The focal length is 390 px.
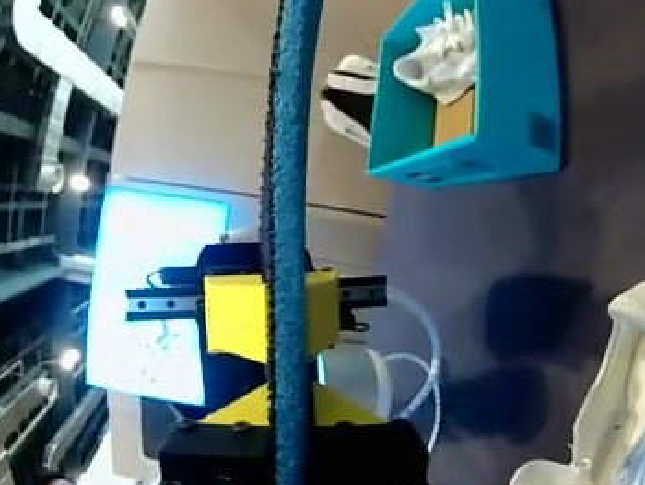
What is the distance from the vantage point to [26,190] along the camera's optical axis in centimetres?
446.2

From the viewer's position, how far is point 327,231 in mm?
2155

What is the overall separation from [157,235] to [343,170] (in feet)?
3.45

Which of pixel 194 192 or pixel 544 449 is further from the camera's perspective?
pixel 194 192

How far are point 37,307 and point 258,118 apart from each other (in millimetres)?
5331

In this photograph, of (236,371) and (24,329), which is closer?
(236,371)

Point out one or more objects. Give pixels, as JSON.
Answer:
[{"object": "insole", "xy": [297, 65]}]

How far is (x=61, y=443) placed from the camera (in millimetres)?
4637

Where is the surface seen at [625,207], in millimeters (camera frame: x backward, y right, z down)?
(-314, 319, -36)

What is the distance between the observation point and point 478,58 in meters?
0.38

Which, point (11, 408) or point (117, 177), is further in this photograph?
point (11, 408)

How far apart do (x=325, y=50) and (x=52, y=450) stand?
21.656ft

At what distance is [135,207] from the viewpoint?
1720 mm

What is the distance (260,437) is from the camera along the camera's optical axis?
0.254 feet

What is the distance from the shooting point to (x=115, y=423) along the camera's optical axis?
226.9cm

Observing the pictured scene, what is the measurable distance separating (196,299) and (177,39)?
2.13 meters

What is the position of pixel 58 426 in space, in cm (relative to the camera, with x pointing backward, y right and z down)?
(-494.4, -445.1, 318.6)

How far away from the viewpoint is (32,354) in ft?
15.25
